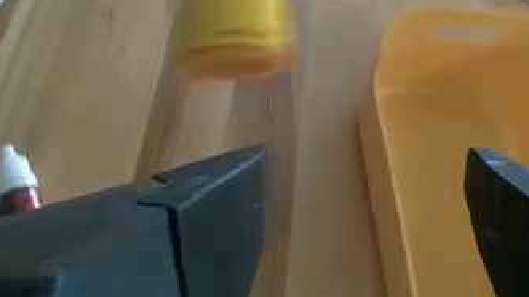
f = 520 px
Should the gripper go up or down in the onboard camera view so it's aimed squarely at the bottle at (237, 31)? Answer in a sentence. To line up on the bottle at (237, 31), the camera view shows the gripper should go up.
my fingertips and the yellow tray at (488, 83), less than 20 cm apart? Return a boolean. false
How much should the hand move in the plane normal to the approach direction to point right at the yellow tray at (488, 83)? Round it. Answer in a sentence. To line the gripper up with the yellow tray at (488, 83) in its own frame, it should move 10 cm right and 7 cm down.
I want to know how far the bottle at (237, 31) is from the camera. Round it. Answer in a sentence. The bottle at (237, 31) lies at roughly 15 cm from the camera.
